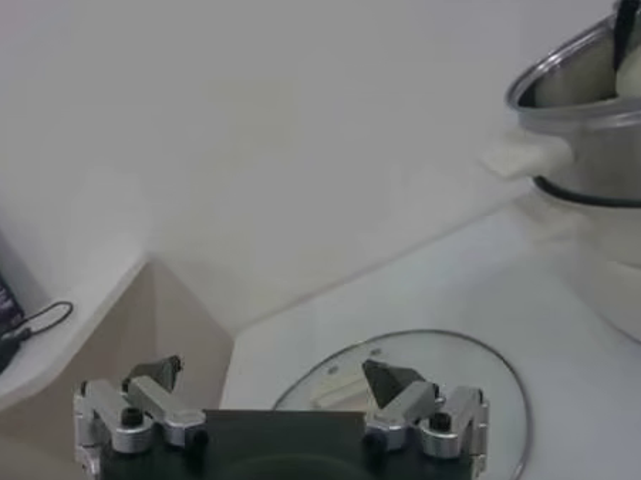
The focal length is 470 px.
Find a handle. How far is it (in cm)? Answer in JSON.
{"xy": [526, 154], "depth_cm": 33.0}
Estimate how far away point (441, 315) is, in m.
0.56
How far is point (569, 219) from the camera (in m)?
0.34
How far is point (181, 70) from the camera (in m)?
0.67
